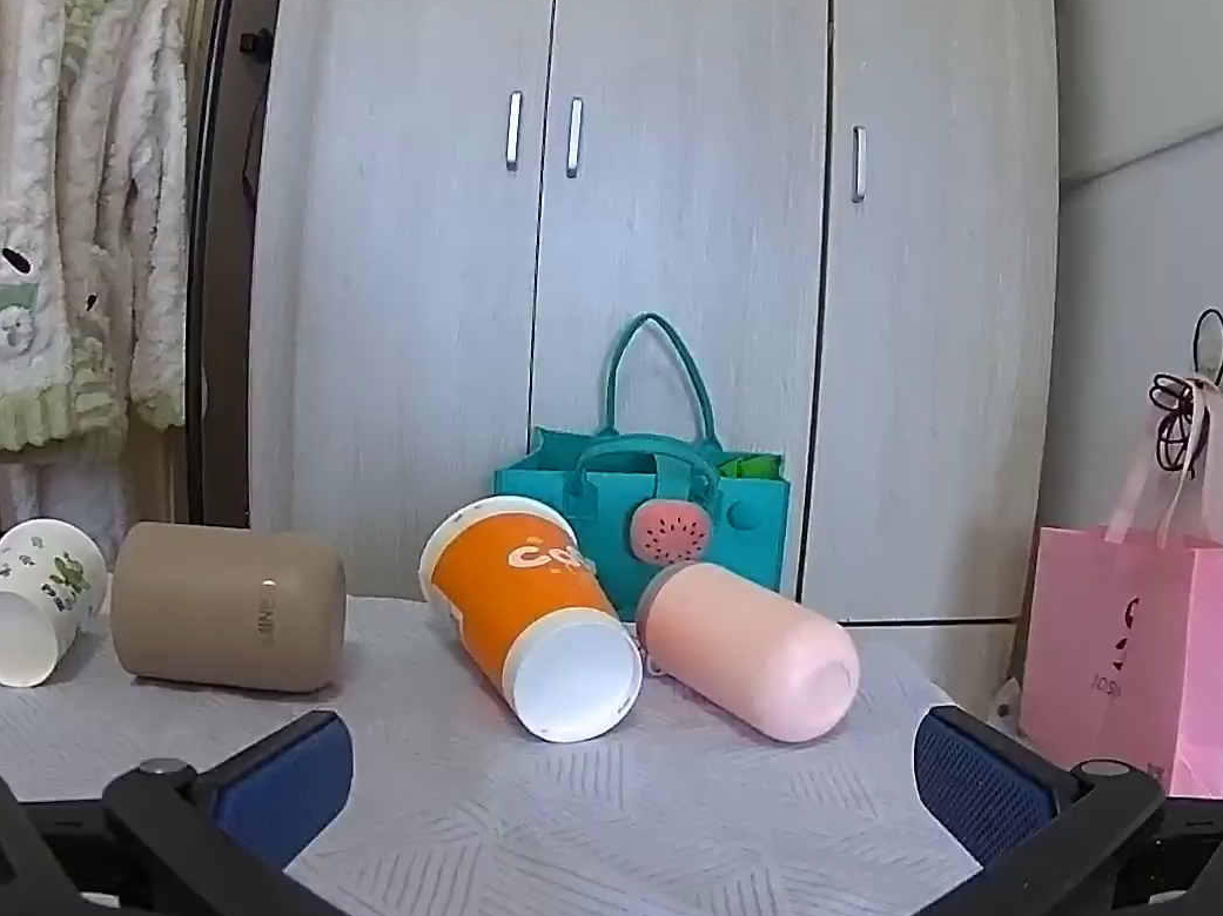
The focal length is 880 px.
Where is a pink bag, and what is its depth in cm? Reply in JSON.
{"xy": [1131, 620], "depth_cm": 79.3}
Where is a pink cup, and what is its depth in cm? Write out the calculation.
Position in the image: (772, 662)
Endpoints: (716, 704), (778, 596)
Size in pixels = sqrt((778 - 716)**2 + (704 - 596)**2) = 125 px
Actual size ~ 5.7 cm
Distance from the camera = focal length * actual size / size in pixels = 880 * 5.7 / 125 = 40.1 cm
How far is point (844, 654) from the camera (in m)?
0.375
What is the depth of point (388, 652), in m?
0.455
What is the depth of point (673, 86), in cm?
97.5
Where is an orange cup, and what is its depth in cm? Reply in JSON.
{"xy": [537, 625], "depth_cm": 36.3}
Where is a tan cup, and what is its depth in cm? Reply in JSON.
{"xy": [205, 604], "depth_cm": 35.4}
